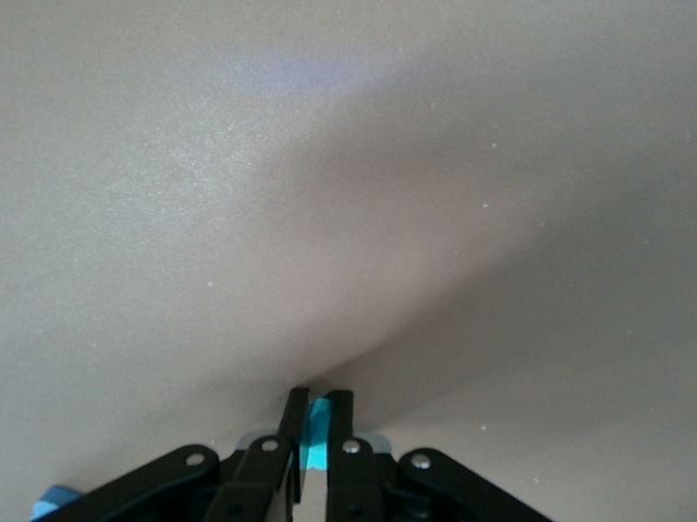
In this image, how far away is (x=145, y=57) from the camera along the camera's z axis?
0.432ft

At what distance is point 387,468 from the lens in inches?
4.53

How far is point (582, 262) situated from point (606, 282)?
11 mm

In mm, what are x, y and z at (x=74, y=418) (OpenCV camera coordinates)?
(-108, 61, 163)

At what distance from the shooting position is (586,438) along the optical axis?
15.8cm

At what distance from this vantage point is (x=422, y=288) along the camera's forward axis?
0.480 ft

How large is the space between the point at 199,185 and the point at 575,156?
0.404 feet

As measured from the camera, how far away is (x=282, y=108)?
0.134 metres

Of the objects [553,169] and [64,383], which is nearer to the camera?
[553,169]

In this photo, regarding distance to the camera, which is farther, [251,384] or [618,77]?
[251,384]

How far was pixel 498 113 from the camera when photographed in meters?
0.132

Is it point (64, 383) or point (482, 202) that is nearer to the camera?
point (482, 202)

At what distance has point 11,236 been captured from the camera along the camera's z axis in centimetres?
14.7

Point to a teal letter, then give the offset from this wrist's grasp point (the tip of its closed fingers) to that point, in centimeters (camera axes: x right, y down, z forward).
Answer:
[317, 431], offset (-0.1, 0.1, -1.2)

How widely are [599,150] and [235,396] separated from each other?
0.152 m

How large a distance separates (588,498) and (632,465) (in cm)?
2.1

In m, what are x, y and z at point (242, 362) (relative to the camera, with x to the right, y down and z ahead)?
(-0.040, 0.037, 0.155)

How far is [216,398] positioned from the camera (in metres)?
0.159
